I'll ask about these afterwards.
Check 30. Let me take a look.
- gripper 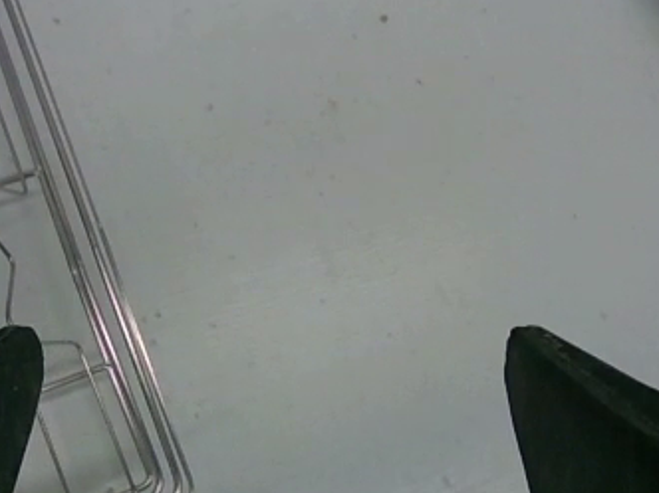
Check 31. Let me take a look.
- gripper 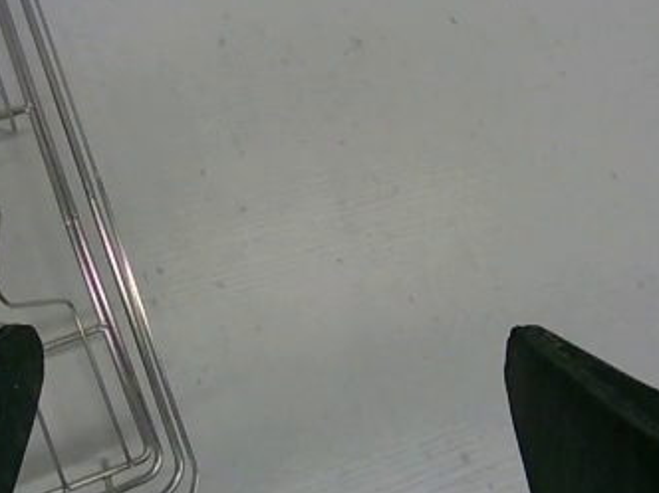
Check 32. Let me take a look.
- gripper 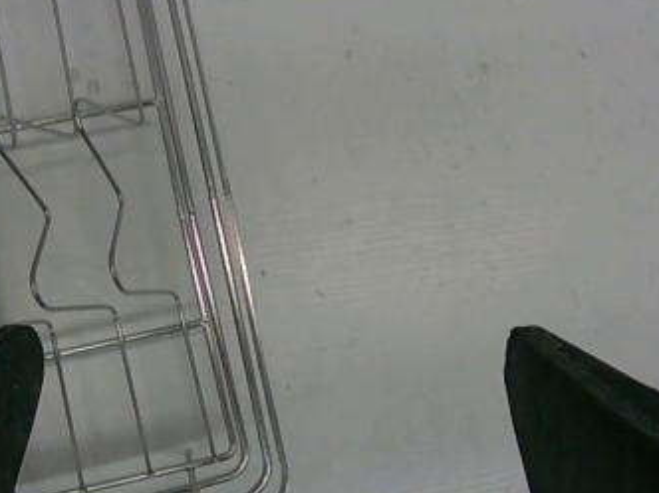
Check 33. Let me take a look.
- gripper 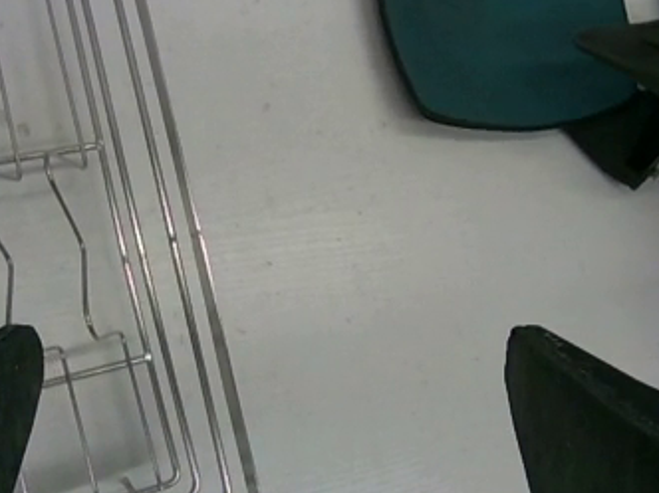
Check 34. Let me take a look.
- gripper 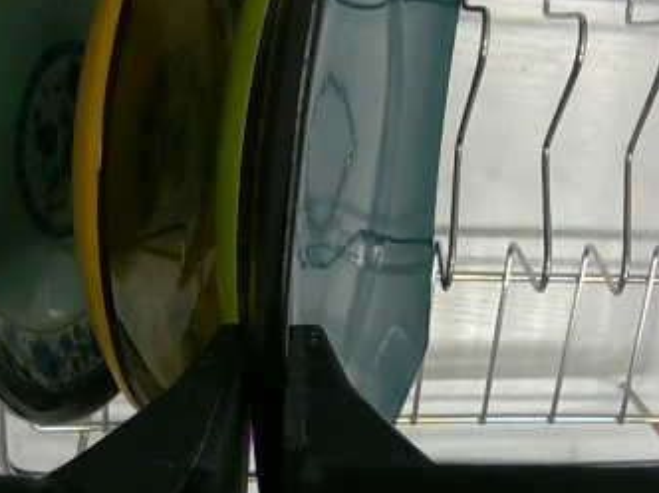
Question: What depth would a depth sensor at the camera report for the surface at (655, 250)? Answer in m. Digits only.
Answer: 0.334

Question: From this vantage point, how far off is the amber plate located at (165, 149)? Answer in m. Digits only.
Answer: 0.182

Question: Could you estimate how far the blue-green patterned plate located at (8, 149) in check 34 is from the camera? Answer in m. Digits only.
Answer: 0.183

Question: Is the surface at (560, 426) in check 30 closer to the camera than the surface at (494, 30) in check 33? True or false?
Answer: True

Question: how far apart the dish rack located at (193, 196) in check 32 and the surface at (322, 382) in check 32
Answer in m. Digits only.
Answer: 0.113

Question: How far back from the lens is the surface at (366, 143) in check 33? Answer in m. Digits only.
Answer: 0.465

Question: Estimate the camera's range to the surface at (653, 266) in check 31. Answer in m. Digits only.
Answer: 0.448

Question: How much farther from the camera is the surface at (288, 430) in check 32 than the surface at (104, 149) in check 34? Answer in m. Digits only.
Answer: 0.225

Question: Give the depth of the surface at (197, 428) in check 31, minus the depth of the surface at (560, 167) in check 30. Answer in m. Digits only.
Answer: -0.122

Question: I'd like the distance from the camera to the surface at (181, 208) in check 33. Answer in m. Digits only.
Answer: 0.417

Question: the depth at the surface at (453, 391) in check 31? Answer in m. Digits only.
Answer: 0.408

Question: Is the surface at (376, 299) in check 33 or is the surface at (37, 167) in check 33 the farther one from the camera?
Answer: surface at (376, 299) in check 33

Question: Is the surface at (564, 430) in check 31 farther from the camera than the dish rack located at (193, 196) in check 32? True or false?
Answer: False

